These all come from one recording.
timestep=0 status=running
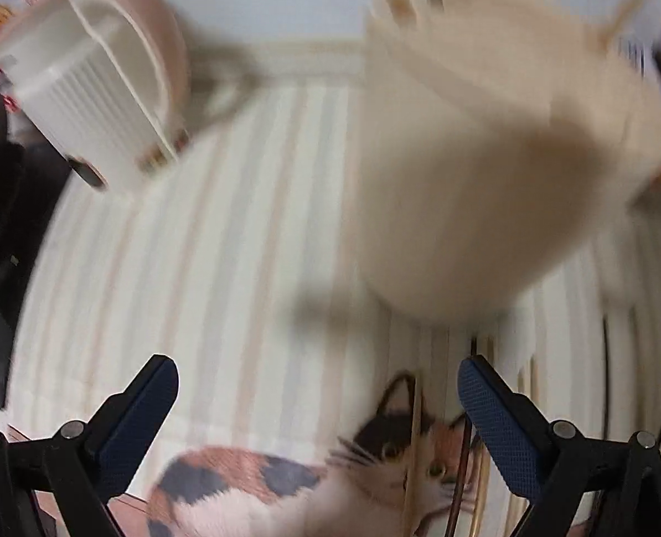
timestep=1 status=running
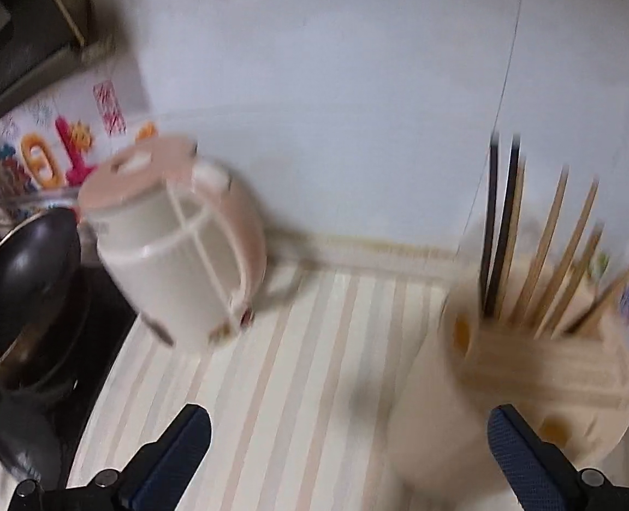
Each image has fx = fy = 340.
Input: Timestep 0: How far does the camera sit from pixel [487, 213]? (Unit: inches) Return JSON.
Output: {"estimate_in": 4.5}
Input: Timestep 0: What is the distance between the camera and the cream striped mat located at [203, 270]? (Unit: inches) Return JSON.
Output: {"estimate_in": 11.2}
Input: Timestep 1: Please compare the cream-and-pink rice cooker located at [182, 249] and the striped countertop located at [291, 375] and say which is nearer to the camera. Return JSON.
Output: {"estimate": "cream-and-pink rice cooker"}
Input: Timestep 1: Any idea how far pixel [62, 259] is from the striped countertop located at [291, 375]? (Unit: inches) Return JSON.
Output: {"estimate_in": 12.9}
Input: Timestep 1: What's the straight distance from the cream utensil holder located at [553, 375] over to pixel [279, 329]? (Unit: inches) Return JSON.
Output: {"estimate_in": 12.7}
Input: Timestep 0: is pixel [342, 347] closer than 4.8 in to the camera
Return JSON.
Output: {"estimate": false}
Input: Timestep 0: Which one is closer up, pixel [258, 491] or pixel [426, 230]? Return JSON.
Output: {"estimate": "pixel [426, 230]"}
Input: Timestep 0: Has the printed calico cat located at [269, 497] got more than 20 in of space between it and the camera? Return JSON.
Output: {"estimate": false}
